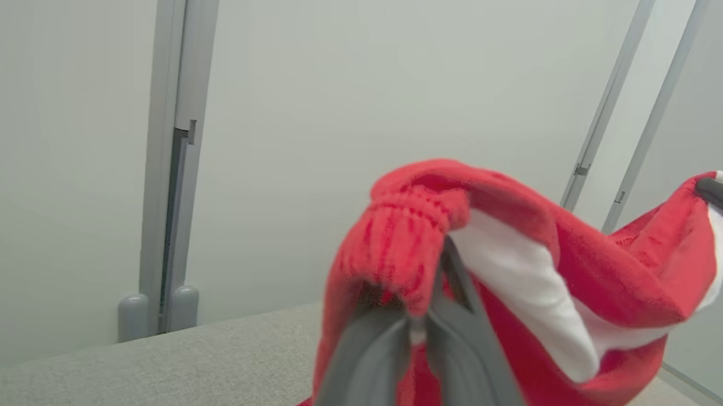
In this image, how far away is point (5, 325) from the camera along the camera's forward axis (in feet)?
1.974

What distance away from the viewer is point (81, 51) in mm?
540

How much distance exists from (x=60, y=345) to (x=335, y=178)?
45.3cm

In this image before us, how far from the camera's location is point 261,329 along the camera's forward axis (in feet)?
1.557

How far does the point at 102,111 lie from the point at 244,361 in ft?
1.177

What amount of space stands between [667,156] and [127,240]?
3.853 ft

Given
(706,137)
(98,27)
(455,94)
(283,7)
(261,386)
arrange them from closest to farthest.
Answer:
(261,386) → (98,27) → (283,7) → (455,94) → (706,137)

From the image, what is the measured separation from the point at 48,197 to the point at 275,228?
0.301 meters

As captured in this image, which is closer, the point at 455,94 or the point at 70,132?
the point at 70,132

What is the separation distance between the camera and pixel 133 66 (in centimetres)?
57.3

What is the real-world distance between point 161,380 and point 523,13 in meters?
0.872

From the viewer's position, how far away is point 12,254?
576 millimetres

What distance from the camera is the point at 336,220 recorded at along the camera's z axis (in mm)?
823

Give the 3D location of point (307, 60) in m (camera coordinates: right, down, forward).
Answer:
(-0.077, -0.210, 0.684)

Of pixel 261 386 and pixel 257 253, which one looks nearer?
pixel 261 386

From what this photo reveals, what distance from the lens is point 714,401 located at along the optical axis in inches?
36.78

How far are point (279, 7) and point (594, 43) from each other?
0.799 metres

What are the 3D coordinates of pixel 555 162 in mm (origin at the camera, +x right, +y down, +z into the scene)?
(517, -108, 1146)

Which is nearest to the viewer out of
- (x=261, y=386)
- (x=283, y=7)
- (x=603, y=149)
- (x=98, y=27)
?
(x=261, y=386)

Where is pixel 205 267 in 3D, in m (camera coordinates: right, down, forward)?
(-0.239, 0.101, 0.727)

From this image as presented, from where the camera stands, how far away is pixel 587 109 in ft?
3.708

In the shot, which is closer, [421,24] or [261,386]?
[261,386]

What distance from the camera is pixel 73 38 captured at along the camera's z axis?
0.532m
